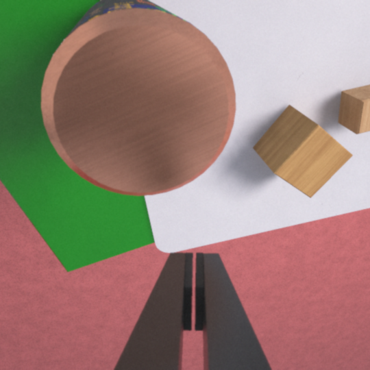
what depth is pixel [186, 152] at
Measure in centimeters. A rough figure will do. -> The camera is 12 cm from pixel [186, 152].
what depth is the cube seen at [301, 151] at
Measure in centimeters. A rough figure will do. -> The camera is 22 cm from the cube seen at [301, 151].
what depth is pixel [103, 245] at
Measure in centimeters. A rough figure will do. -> The camera is 29 cm from pixel [103, 245].
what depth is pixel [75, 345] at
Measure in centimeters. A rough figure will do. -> The camera is 169 cm from pixel [75, 345].
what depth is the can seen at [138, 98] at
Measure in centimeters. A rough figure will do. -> The camera is 10 cm from the can seen at [138, 98].
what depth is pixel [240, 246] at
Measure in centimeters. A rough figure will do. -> The camera is 153 cm from pixel [240, 246].
